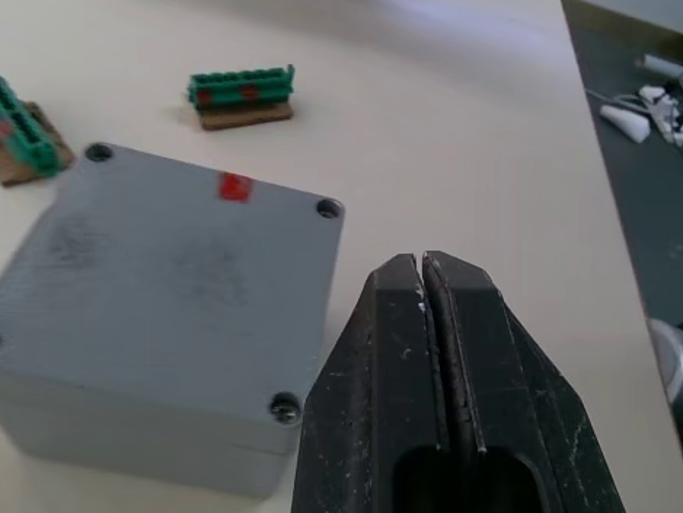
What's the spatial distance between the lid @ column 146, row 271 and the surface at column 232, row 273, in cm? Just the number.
1.9
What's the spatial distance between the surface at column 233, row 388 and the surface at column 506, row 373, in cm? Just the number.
6.8
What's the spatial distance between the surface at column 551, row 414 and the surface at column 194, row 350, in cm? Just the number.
7.8
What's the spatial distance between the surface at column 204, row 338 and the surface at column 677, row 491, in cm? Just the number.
15.3
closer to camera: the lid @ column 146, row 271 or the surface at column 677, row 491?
lid @ column 146, row 271
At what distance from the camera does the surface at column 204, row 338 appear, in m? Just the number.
0.122
